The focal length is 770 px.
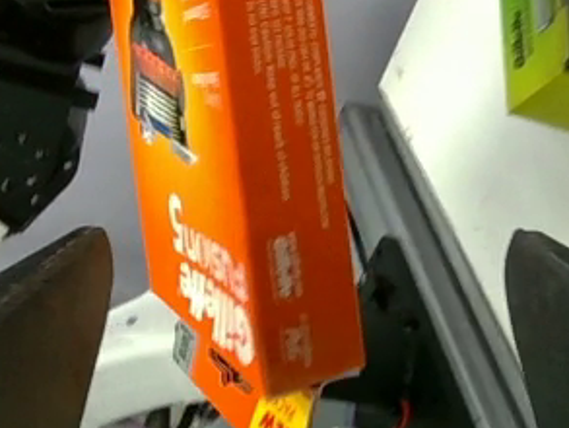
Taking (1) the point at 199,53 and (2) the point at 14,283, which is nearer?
(2) the point at 14,283

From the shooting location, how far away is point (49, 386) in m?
0.117

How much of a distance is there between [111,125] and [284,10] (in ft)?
1.984

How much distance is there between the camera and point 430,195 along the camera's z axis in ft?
1.780

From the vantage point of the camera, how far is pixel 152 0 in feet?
0.649

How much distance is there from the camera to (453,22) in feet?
1.827

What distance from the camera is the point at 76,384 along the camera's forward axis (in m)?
0.129

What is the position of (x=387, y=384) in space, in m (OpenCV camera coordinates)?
(0.065, 0.106, 0.492)

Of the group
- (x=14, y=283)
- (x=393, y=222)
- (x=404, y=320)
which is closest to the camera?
(x=14, y=283)

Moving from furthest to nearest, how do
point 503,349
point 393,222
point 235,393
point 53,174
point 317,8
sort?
point 393,222 → point 503,349 → point 53,174 → point 235,393 → point 317,8

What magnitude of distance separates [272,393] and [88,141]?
613 mm

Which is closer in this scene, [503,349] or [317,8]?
[317,8]

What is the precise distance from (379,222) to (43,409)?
0.489 m

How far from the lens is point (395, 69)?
0.643m

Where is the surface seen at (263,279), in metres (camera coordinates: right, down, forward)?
(-0.004, 0.013, 0.163)

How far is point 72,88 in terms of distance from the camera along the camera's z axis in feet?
1.209

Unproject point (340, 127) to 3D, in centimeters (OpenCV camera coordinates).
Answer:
(5.4, -8.3, 72.5)

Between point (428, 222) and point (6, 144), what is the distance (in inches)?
11.57

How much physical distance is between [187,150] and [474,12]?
0.395 meters

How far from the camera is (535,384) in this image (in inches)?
4.96

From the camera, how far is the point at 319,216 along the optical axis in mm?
165

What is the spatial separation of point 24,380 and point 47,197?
292 mm

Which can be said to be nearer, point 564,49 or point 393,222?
point 564,49
